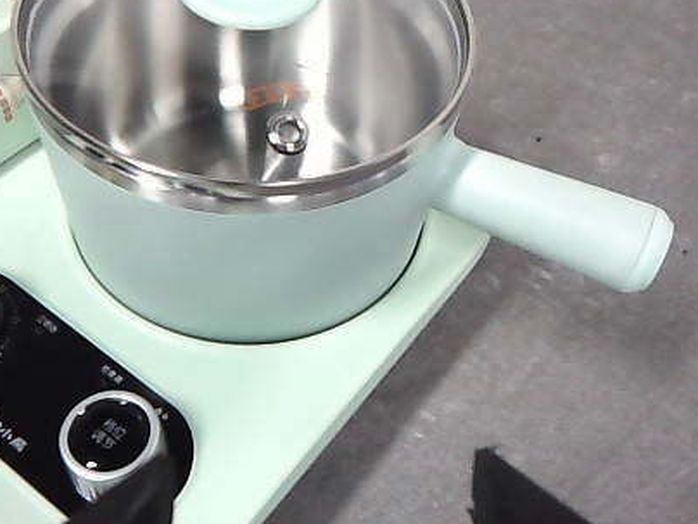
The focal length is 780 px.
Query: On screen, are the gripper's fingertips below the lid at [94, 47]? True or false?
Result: True.
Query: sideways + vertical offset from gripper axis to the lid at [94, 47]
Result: Left: 8.1 centimetres, up: 5.3 centimetres.
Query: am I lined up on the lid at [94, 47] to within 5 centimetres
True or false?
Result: False.
